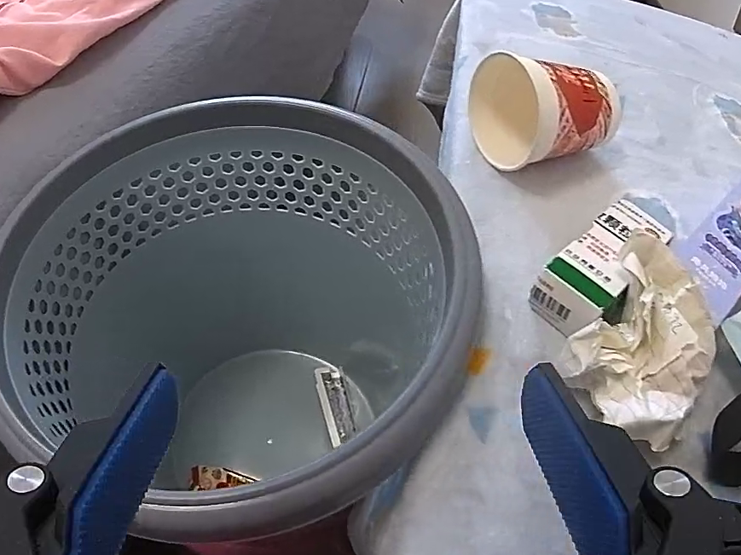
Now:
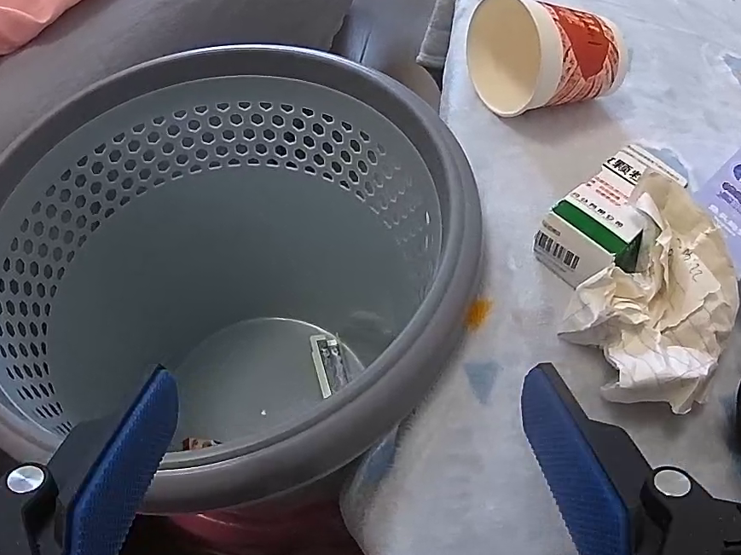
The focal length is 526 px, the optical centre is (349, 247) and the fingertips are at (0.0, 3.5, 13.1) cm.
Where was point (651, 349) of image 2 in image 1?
[633, 395]
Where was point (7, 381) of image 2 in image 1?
[38, 418]
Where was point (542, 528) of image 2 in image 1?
[539, 550]
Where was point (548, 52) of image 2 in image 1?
[545, 111]
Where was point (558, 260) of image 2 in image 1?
[551, 311]
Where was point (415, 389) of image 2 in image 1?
[424, 431]
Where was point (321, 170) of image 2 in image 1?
[329, 217]
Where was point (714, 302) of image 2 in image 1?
[692, 351]
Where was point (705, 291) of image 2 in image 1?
[684, 341]
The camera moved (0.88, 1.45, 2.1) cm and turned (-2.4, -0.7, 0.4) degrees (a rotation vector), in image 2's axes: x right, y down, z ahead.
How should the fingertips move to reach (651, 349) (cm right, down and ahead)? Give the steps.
Same point in image 1: (633, 395)
Lens distortion: too large to triangulate
Depth ≈ 16.1 cm
Right of the camera ≈ 10.6 cm
Down from the camera ≈ 3.6 cm
From the fingertips = (right, down, depth) − fingertips = (10.6, 3.6, 16.1) − (0.0, 3.5, 13.1) = (10.6, 0.1, 3.0) cm
Between the fingers? no
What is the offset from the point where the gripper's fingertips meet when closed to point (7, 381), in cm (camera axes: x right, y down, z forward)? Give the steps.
Same point in image 1: (38, 418)
Lens distortion: too large to triangulate
Depth ≈ 19.6 cm
Right of the camera ≈ -15.6 cm
Down from the camera ≈ 6.1 cm
From the fingertips = (right, down, depth) − fingertips = (-15.6, 6.1, 19.6) − (0.0, 3.5, 13.1) = (-15.6, 2.6, 6.5) cm
Between the fingers? no
